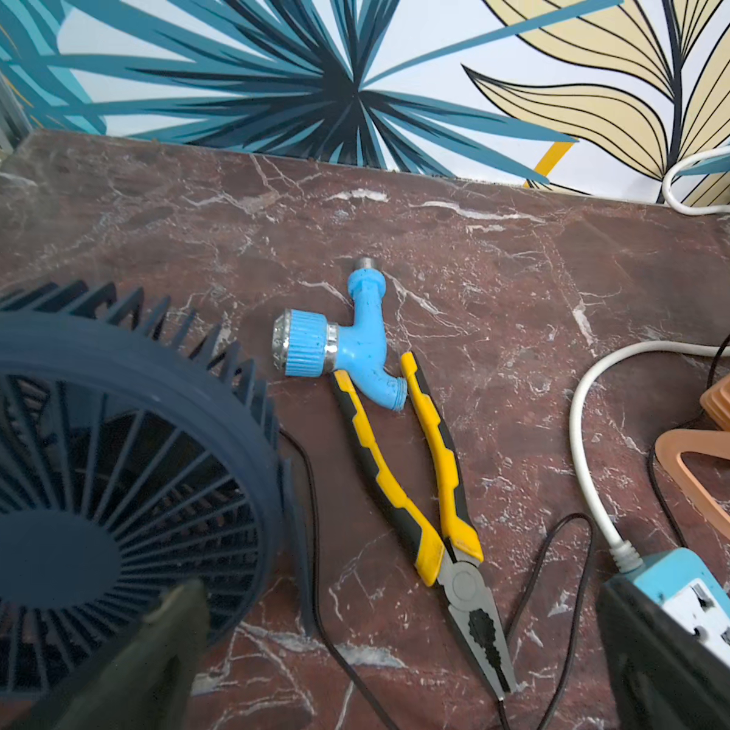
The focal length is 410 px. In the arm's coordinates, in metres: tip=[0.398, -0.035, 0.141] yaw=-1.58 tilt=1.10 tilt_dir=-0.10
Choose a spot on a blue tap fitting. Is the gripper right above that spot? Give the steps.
Blue tap fitting: at (313, 345)
Spot straight below the gripper: (353, 639)
Gap right in the picture ~ -0.034 m
Gap up in the picture ~ 0.134 m
Picture right, in the arm's axes = (cos(yaw), sin(yaw)) = (cos(-1.58), sin(-1.58)) = (-0.009, -1.000)
Picture up, in the arm's axes = (-sin(yaw), cos(yaw)) = (1.000, -0.009)
Move = gap right * picture right + gap up * picture up = -0.034 * (-0.009, -1.000) + 0.134 * (1.000, -0.009) = (0.134, 0.033) m
Goal = tip + move = (0.398, -0.035) + (0.134, 0.033) = (0.532, -0.002) m
Distance to move = sqrt(0.134**2 + 0.033**2) = 0.138 m
Lined up (within 0.02 m)? 0.138 >= 0.02, so no
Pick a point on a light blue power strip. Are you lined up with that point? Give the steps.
Light blue power strip: at (674, 579)
Spot straight below the gripper: (353, 639)
Gap right in the picture ~ 0.156 m
Gap up in the picture ~ 0.022 m
Picture right, in the arm's axes = (cos(yaw), sin(yaw)) = (cos(-1.58), sin(-1.58)) = (-0.009, -1.000)
Picture up, in the arm's axes = (-sin(yaw), cos(yaw)) = (1.000, -0.009)
Move = gap right * picture right + gap up * picture up = 0.156 * (-0.009, -1.000) + 0.022 * (1.000, -0.009) = (0.021, -0.156) m
Goal = tip + move = (0.398, -0.035) + (0.021, -0.156) = (0.419, -0.191) m
Distance to move = sqrt(0.021**2 + (-0.156)**2) = 0.157 m
Lined up (within 0.02 m)? 0.157 >= 0.02, so no
